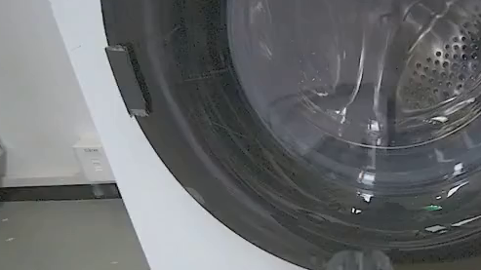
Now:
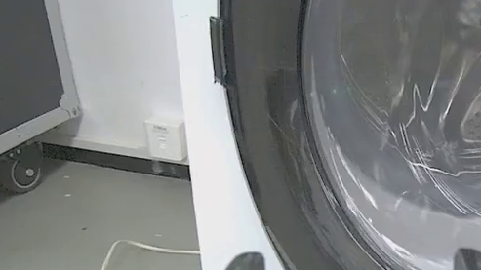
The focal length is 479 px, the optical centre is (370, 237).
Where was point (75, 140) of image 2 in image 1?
[5, 180]
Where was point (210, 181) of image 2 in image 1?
[147, 211]
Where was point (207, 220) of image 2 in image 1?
[154, 250]
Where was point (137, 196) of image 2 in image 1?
[82, 226]
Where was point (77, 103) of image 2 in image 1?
out of view
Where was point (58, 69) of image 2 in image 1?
out of view
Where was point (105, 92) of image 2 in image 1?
[23, 124]
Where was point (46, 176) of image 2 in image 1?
out of view
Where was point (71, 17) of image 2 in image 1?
out of view
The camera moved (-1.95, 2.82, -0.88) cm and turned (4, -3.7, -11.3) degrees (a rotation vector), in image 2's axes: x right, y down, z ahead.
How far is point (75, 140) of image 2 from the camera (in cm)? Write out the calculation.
Match in image 1: (5, 180)
Lens distortion: too large to triangulate
Depth: about 125.1 cm
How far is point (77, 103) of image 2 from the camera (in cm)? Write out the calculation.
Match in image 1: out of view, so can't triangulate
Depth: about 118.2 cm
